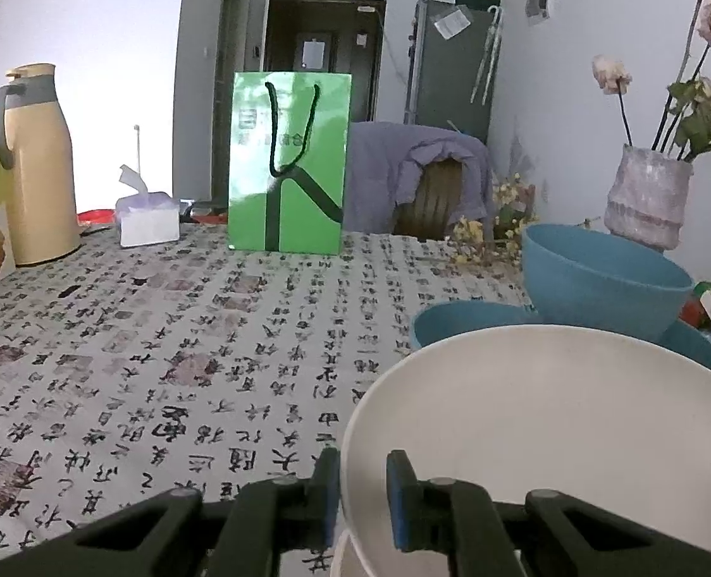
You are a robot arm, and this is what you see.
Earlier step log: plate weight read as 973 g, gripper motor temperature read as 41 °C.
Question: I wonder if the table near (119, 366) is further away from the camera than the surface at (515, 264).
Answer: Nope.

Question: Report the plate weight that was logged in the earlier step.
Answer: 973 g

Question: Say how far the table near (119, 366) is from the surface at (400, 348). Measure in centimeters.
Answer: 27.6

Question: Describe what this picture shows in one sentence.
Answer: A dark two-fingered gripper is at a pale round plate over a table covered in a cloth with printed characters, with blue bowls, a green bag, a tan jug and a vase of flowers around it.

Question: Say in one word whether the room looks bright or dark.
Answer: Bright

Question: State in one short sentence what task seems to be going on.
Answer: The gripper seems to be handling a pale plate near some blue bowls.

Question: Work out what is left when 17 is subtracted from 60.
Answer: Subtracting 17 from 60 leaves 43.

